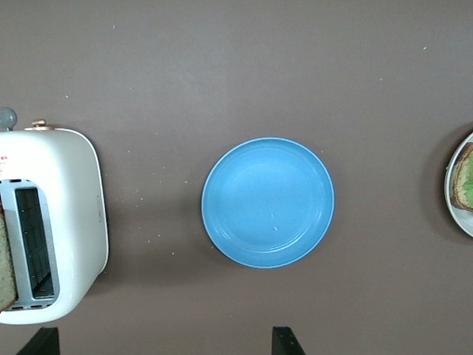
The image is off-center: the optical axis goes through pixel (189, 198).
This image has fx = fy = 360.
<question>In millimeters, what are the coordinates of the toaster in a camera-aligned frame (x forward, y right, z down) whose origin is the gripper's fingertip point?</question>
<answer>(222, -152, -93)</answer>
